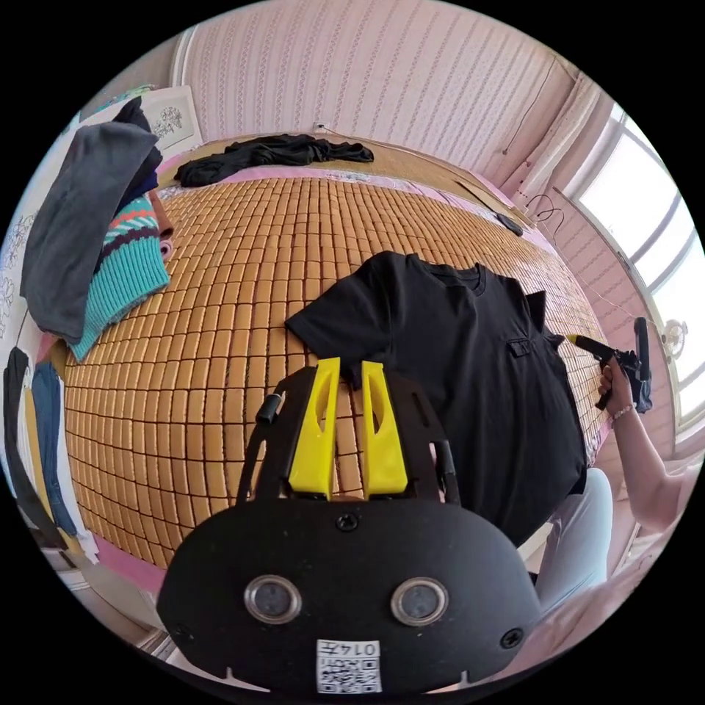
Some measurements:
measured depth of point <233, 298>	27.9cm
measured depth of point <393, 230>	43.0cm
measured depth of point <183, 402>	20.7cm
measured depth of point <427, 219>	50.2cm
